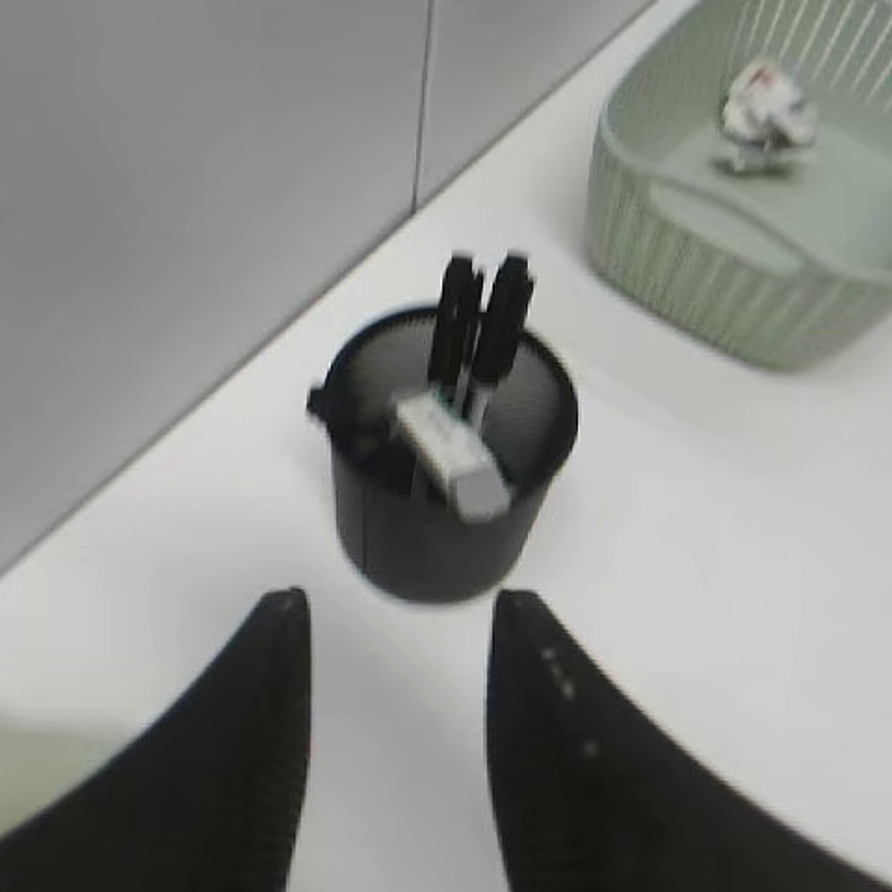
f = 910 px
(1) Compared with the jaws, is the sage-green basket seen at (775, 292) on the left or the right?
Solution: right
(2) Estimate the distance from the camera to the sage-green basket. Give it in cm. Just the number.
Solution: 36.3
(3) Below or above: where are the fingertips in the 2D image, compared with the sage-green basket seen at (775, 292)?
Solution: below
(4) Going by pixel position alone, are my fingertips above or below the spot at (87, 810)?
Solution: above
